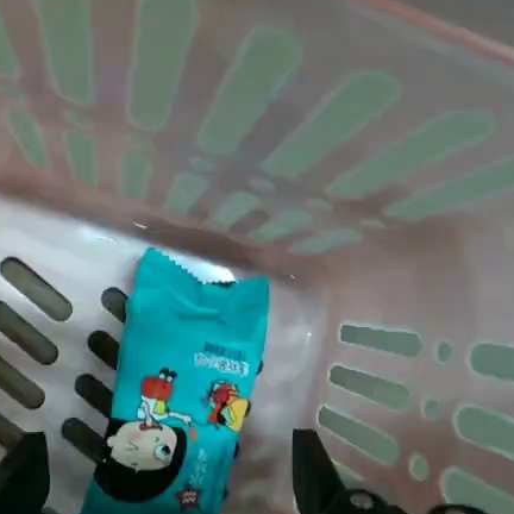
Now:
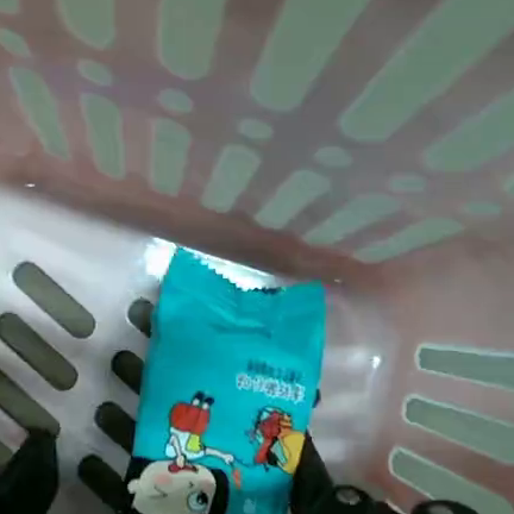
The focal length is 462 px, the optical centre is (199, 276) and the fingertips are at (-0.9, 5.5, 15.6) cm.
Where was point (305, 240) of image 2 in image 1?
[249, 237]
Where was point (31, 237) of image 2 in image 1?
[14, 235]
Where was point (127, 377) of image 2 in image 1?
[101, 353]
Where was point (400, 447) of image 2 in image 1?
[324, 404]
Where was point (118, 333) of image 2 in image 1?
[92, 316]
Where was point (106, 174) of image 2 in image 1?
[82, 184]
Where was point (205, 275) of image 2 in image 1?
[171, 270]
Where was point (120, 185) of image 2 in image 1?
[94, 192]
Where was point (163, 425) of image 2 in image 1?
[136, 393]
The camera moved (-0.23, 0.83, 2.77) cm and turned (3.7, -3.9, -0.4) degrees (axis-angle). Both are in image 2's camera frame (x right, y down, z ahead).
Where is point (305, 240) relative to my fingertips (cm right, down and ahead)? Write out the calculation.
In image 1: (249, 237)
Lens distortion: small
Corrected for the turn = (249, 237) rotated by (-3.7, 3.9, 0.4) degrees = (281, 267)
Disparity in y = 267 - 240 = 27 px
Pixels from centre = 267 - 276 = -9 px
Depth = (focal length · move down - pixels from centre · move ahead) / disparity = (462 · 0.83 - (-9) · 2.77) / 27 = (383.46 - (-24.93)) / 27 = 408.39 / 27 = 15.1 cm
Right of the camera = (x - centre x) · depth / focal length = (305 - 199) · 15.1 / 462 = 3.5 cm
Down from the camera = (y - centre y) · depth / focal length = (240 - 276) · 15.1 / 462 = -1.2 cm
Offset = (right, down, depth) - fingertips = (3.5, -1.2, 15.1) - (-0.9, 5.5, 15.6) = (4.4, -6.7, -0.5) cm
Would the fingertips close on that exact spot? no
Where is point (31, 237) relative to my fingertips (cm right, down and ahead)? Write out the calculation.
In image 1: (14, 235)
Lens distortion: small
Corrected for the turn = (14, 235) rotated by (-3.7, 3.9, 0.4) degrees = (50, 264)
Disparity in y = 264 - 237 = 27 px
Pixels from centre = 264 - 276 = -12 px
Depth = (focal length · move down - pixels from centre · move ahead) / disparity = (462 · 0.83 - (-12) · 2.77) / 27 = (383.46 - (-33.24)) / 27 = 416.7 / 27 = 15.4 cm
Right of the camera = (x - centre x) · depth / focal length = (31 - 199) · 15.4 / 462 = -5.6 cm
Down from the camera = (y - centre y) · depth / focal length = (237 - 276) · 15.4 / 462 = -1.3 cm
Offset = (right, down, depth) - fingertips = (-5.6, -1.3, 15.4) - (-0.9, 5.5, 15.6) = (-4.7, -6.8, -0.2) cm
Would the fingertips close on that exact spot? no
